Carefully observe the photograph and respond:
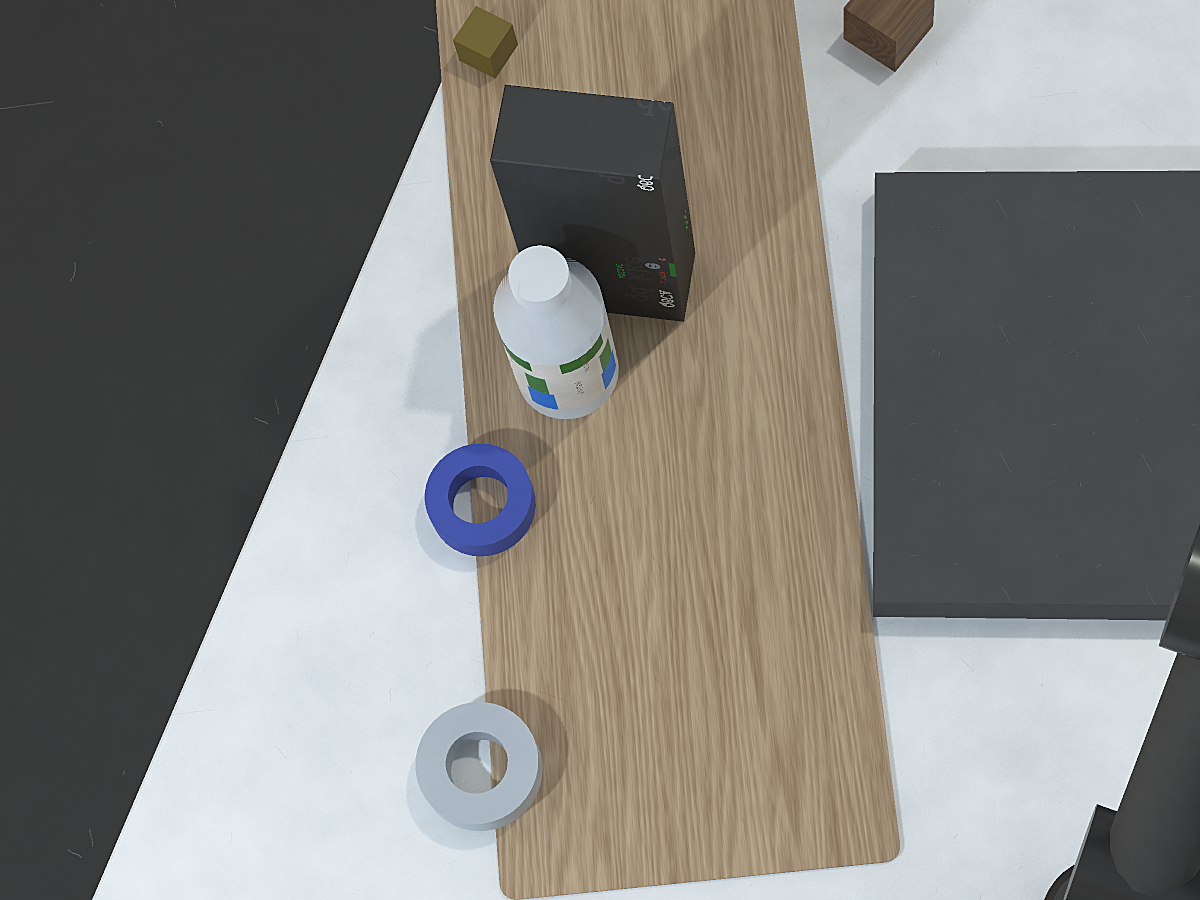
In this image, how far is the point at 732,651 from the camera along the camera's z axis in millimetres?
1310

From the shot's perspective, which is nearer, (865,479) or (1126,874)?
(1126,874)

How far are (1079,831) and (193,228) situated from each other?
1.202m

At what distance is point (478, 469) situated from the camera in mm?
1342

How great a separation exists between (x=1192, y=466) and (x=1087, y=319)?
0.096 meters

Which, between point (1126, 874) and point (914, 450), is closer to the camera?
point (1126, 874)

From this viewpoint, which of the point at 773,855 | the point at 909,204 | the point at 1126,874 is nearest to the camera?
the point at 1126,874

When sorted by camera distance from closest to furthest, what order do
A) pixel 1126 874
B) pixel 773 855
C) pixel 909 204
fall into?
pixel 1126 874
pixel 773 855
pixel 909 204

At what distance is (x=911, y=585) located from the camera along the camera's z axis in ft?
4.221

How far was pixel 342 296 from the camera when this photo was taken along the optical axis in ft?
7.208

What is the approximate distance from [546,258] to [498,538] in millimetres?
163

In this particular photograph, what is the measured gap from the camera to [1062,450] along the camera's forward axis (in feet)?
4.273

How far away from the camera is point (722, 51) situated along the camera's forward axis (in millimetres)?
1424

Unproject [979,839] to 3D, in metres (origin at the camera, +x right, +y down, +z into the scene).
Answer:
(0.191, 0.196, 1.268)

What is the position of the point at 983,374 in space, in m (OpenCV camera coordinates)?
(0.201, -0.040, 1.320)

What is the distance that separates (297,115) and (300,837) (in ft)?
3.563

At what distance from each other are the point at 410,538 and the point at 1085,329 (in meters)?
0.374

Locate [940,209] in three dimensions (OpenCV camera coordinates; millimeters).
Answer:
(183, -129, 1353)

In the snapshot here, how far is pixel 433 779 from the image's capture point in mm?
1283

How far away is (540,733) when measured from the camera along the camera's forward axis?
130.5cm

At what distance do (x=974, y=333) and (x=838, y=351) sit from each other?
0.076 m

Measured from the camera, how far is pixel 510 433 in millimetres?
1361
